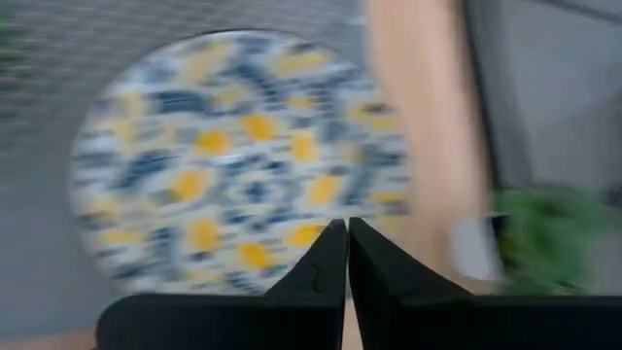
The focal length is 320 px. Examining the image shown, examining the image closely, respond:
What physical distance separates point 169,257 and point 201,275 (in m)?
0.020

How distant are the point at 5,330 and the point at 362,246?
171 millimetres

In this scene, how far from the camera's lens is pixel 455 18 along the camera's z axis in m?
0.473

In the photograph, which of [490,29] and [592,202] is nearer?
[592,202]

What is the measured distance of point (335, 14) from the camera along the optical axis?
23.6cm

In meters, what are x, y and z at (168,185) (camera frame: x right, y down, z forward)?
(-0.083, 0.005, 0.179)

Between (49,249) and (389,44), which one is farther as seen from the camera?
(389,44)

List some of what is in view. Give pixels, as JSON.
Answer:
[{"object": "blurred bowl", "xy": [238, 160]}]

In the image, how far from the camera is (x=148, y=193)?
0.175 metres

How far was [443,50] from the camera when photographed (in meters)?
0.451

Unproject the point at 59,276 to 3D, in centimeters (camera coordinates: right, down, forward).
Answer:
(-12.5, 5.0, 15.2)

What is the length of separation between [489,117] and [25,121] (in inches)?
19.09

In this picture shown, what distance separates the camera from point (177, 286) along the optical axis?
0.543ft

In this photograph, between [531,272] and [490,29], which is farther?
[490,29]

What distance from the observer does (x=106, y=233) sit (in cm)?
16.3

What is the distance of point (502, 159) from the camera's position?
423 mm

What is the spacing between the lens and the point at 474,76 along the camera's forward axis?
455mm

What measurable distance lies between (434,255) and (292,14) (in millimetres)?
295
